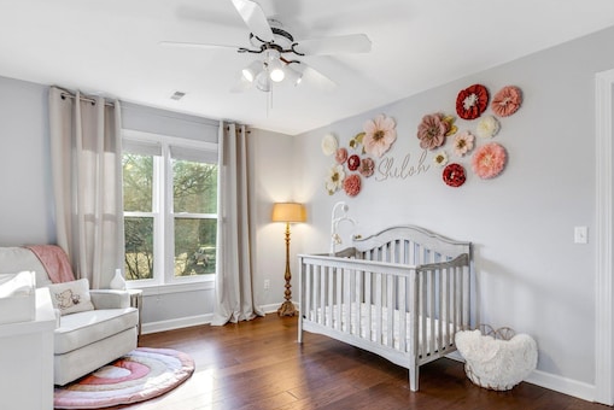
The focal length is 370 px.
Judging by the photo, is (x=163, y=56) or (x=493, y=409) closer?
(x=493, y=409)

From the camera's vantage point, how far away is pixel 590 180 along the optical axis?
6.94 feet

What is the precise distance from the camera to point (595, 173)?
210cm

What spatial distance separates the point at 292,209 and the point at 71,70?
2.33 meters

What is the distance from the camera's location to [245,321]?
4038 millimetres

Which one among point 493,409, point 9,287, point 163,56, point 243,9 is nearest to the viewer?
point 9,287

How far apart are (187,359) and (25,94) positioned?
8.26ft

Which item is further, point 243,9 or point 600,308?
point 600,308

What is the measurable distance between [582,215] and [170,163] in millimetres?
3588

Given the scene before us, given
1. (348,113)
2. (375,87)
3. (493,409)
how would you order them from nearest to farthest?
(493,409), (375,87), (348,113)

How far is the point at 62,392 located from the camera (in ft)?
7.55

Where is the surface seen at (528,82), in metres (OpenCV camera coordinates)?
(1.51, -0.83, 2.43)

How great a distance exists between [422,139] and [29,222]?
10.9 feet

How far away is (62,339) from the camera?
91.6 inches

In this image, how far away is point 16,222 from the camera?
3.10 meters

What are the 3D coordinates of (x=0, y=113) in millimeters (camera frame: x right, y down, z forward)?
(-2395, -708, 3088)

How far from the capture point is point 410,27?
2.14 meters

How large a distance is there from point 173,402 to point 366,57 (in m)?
2.53

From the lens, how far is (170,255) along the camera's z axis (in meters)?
3.88

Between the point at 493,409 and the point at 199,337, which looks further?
the point at 199,337

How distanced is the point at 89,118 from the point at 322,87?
2.24 m

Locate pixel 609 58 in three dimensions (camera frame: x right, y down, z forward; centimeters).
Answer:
(177, -86, 208)

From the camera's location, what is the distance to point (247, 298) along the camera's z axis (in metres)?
4.09
